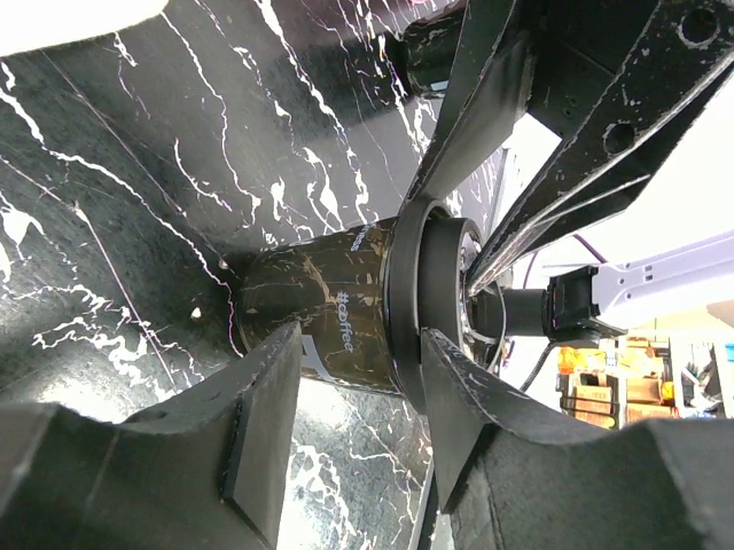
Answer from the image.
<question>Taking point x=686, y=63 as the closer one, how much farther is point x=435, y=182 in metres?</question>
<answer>by 0.075 metres</answer>
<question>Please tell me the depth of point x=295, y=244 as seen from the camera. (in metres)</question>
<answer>I'd say 0.210 metres.</answer>
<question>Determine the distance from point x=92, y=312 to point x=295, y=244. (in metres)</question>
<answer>It comes to 0.087 metres.</answer>
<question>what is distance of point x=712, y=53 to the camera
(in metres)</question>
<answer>About 0.105 metres.</answer>
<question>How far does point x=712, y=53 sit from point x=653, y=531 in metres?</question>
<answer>Roughly 0.117 metres in a straight line.</answer>
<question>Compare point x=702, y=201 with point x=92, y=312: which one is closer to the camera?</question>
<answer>Point x=92, y=312 is closer to the camera.</answer>
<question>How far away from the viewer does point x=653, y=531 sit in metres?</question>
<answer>That's 0.036 metres.</answer>
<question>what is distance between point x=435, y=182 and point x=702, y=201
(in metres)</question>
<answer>Approximately 0.779 metres.</answer>
